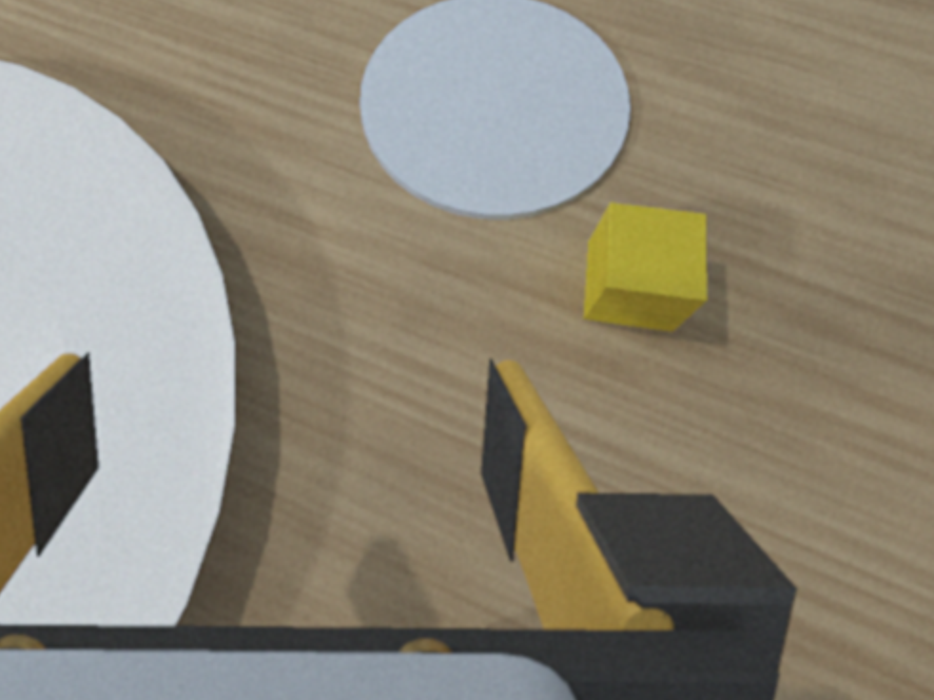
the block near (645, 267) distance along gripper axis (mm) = 82
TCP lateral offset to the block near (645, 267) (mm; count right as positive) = 96
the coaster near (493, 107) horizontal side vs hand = right
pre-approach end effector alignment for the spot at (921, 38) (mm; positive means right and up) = 223, 75
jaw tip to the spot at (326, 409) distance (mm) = 97
